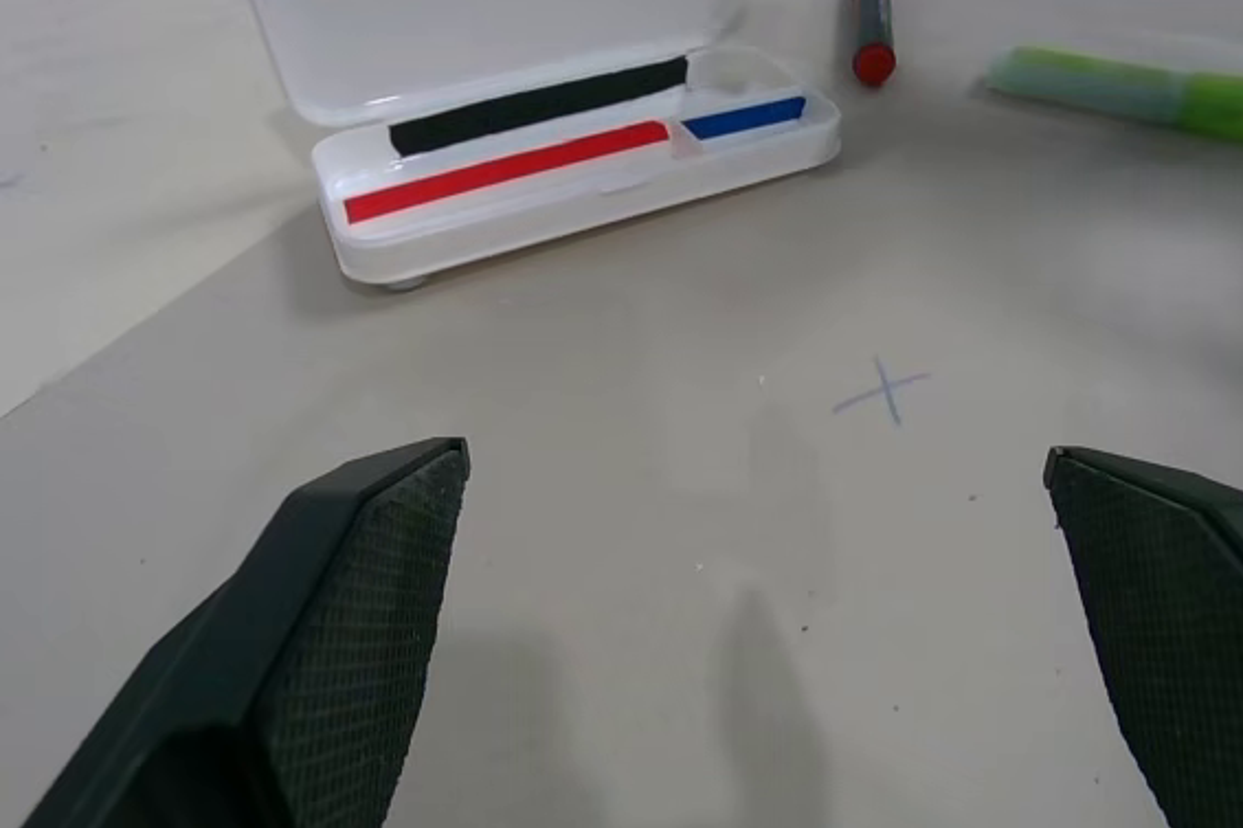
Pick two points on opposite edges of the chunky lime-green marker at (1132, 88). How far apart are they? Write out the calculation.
Real size ~ 2.0 cm
Edge pixels: (1129, 118), (1136, 65)
Size in pixels = sqrt((1136 - 1129)**2 + (118 - 65)**2) = 53 px
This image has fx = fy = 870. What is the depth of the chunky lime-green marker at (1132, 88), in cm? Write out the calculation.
Distance from the camera = focal length * real size / size in pixels = 870 * 2.0 / 53 = 32.8 cm
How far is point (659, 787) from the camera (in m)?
0.167
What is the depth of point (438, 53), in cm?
29.5
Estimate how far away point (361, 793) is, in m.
0.071
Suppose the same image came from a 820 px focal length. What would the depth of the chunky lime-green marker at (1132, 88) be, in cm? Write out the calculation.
Distance from the camera = focal length * real size / size in pixels = 820 * 2.0 / 53 = 30.9 cm
